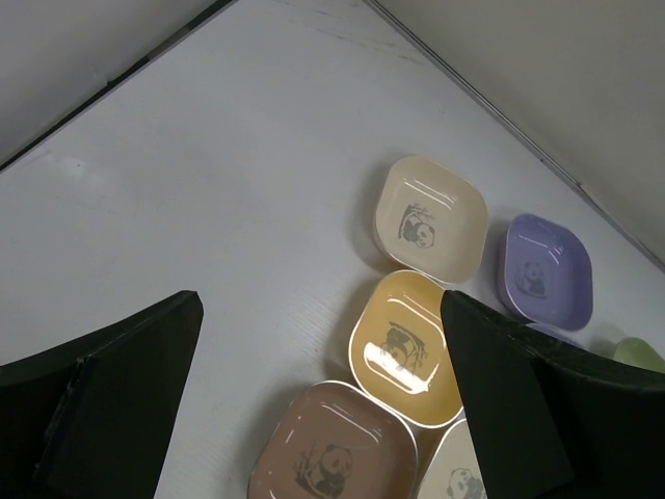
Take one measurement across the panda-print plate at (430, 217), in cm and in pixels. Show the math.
Physical span ≈ 13.9 cm
Opposite edges: (381, 196), (483, 242)
Span in pixels = √((483 - 381)² + (242 - 196)²) = 112 px
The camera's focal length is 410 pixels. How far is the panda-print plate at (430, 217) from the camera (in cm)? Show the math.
Depth = focal length × physical span / span in pixels = 410 × 13.9 / 112 = 50.9 cm
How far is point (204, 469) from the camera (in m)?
0.349
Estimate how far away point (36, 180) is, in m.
0.367
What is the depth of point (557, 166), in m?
0.630
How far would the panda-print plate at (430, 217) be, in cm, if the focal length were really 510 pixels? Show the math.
Depth = focal length × physical span / span in pixels = 510 × 13.9 / 112 = 63.3 cm
